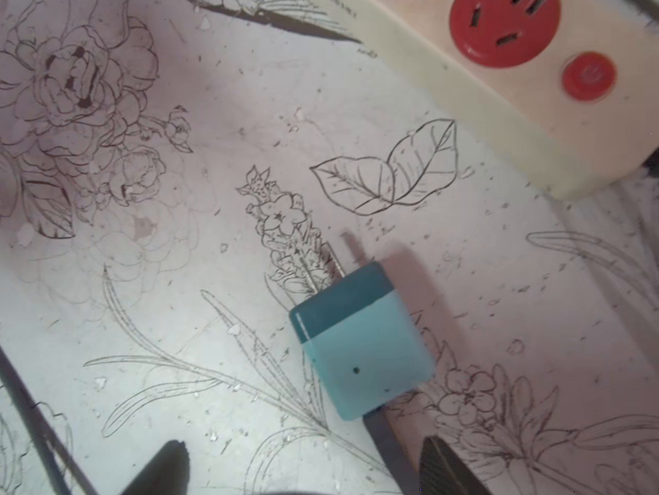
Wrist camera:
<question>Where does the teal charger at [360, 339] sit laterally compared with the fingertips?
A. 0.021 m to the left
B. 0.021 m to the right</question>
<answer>B.</answer>
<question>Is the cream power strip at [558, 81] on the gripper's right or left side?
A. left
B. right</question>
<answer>B.</answer>
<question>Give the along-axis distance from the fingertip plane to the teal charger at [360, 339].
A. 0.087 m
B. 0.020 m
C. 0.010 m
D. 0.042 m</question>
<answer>D.</answer>
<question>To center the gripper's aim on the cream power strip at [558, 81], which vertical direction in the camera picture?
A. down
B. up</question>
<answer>B.</answer>
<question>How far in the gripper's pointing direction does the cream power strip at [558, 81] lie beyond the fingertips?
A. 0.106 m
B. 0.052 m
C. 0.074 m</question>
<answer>C.</answer>
